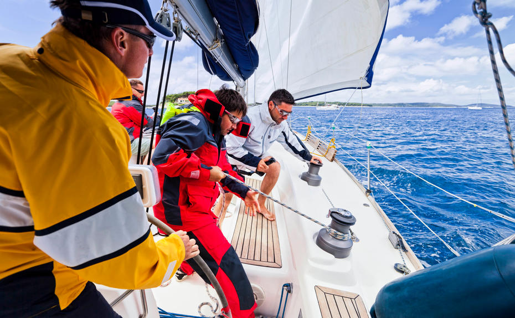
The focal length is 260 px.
How far is the man in white jacket near (x=262, y=142) from me, looking through this camera? -> about 2.5 metres
Say the depth of the black sunglasses near (x=138, y=34). -> about 0.8 metres
Which of the surface at (x=261, y=164) or the surface at (x=105, y=18) is the shorter distance from the camera? -> the surface at (x=105, y=18)
The man in white jacket near (x=262, y=142) and the black sunglasses near (x=138, y=34): distance? -> about 1.8 metres
Checking: how far is the red and black jacket near (x=192, y=164) from my camera right now? -> about 1.3 metres
What is the depth value of the surface at (x=91, y=167)? -> about 0.6 metres
Give me the depth of the surface at (x=222, y=263). -> about 1.4 metres
